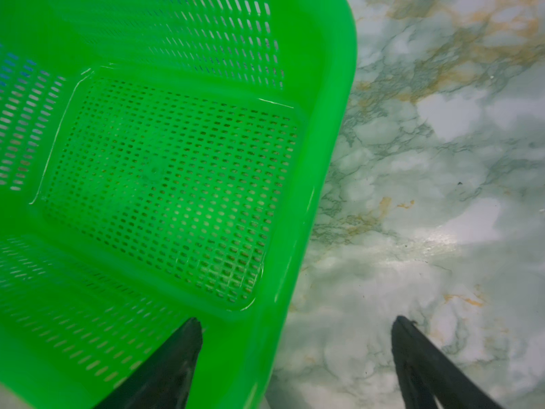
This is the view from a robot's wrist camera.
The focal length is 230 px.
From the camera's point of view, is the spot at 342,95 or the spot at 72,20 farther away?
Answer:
the spot at 72,20
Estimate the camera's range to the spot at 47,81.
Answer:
28.0 centimeters
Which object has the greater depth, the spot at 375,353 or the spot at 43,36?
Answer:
the spot at 43,36
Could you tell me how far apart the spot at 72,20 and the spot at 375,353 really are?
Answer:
39.9 centimeters
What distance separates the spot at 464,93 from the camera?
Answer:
17.2 centimeters
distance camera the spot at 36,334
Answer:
16.6 centimeters
